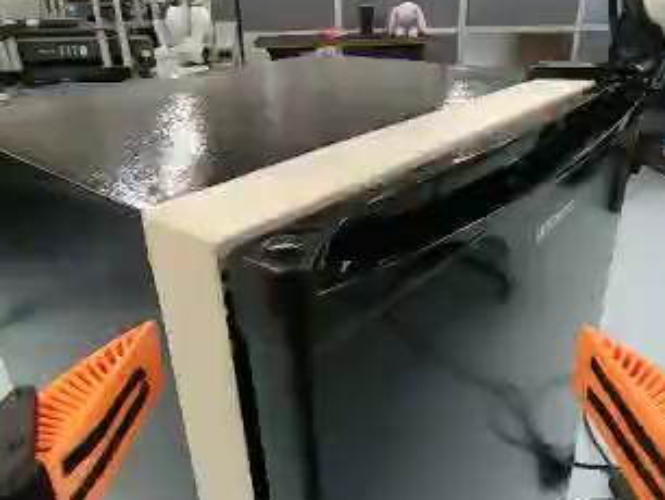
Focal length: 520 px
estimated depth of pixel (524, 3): 344.5 cm
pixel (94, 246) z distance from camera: 25.2 cm
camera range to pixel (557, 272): 36.5 cm
